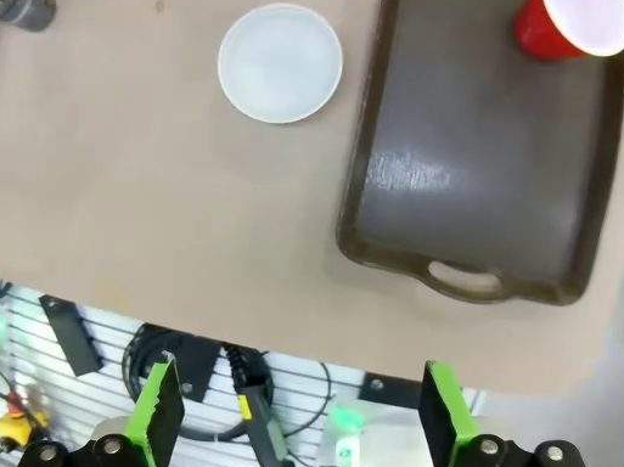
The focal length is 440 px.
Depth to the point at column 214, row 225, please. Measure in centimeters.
Its depth is about 45.5 centimeters.
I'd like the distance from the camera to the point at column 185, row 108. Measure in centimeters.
The camera is 43.5 centimeters from the point at column 185, row 108.
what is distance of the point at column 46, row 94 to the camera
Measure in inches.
It's roughly 17.2 inches from the lens.
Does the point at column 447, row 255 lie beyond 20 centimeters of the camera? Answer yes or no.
yes
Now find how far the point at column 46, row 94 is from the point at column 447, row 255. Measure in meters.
It's about 0.489 meters.
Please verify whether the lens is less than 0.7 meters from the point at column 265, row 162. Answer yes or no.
yes
